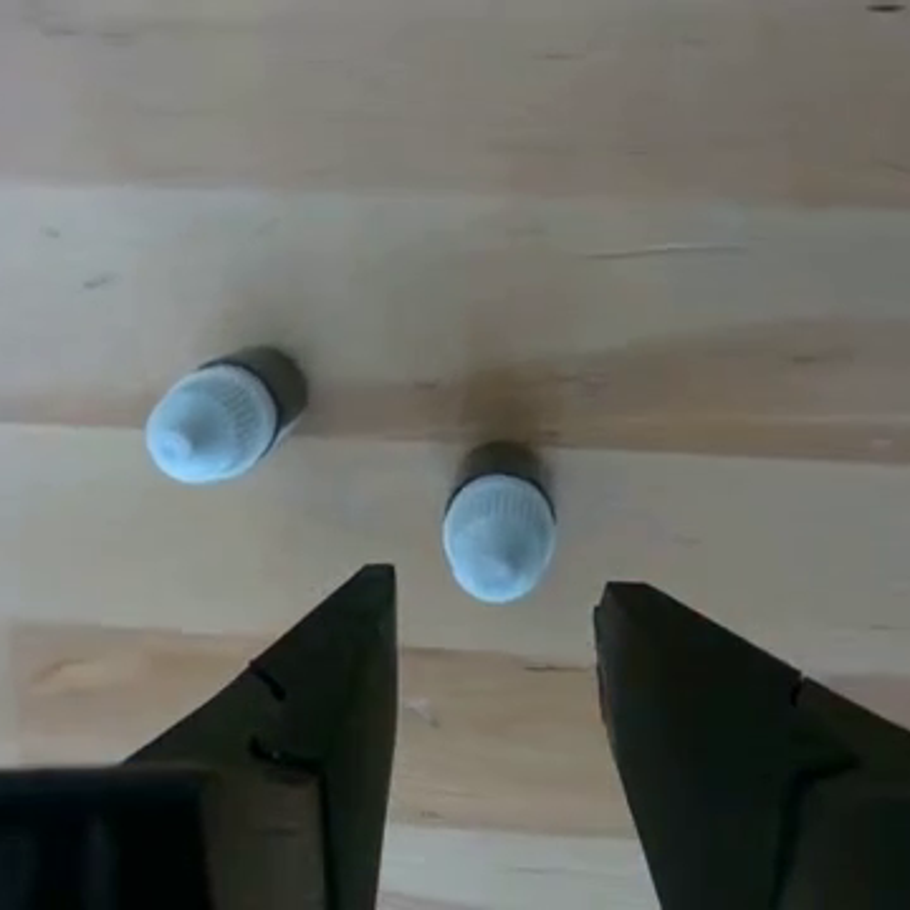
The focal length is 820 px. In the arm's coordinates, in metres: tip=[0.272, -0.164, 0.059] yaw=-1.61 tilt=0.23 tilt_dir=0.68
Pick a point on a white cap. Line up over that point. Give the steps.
White cap: pixel (501, 514)
Going straight down, the gripper lands at: (513, 576)
Gap right in the picture: about -0.002 m
Gap up in the picture: about 0.008 m
Picture right, in the arm's axes = (cos(yaw), sin(yaw)) = (cos(-1.61), sin(-1.61)) = (-0.039, -0.999)
Picture up, in the arm's axes = (-sin(yaw), cos(yaw)) = (0.999, -0.039)
Move = gap right * picture right + gap up * picture up = -0.002 * (-0.039, -0.999) + 0.008 * (0.999, -0.039) = (0.008, 0.002) m
Target = tip + move = (0.272, -0.164) + (0.008, 0.002) = (0.280, -0.162) m
Length of the move = sqrt(0.008^2 + 0.002^2) = 0.008 m
Lined up before moving (within 0.02 m)? 0.008 < 0.02, so yes
